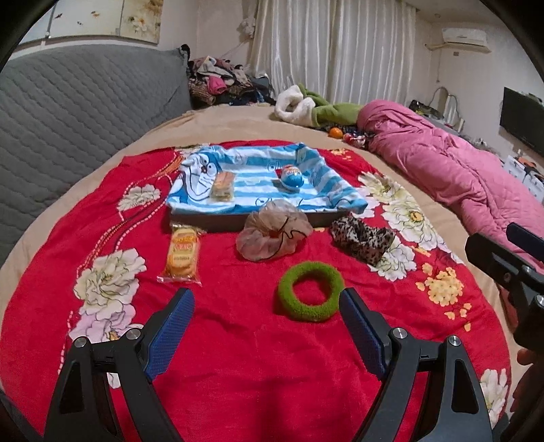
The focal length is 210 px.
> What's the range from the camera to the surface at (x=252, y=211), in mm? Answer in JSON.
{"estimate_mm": 310}
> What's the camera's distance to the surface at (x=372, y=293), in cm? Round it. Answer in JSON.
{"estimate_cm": 24}
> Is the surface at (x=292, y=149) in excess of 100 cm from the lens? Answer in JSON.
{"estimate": false}
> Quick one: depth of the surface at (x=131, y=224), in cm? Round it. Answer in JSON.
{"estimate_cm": 31}
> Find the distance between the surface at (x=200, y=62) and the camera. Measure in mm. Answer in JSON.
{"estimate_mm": 1472}
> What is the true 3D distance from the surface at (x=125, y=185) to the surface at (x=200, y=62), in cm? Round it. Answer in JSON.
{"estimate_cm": 194}
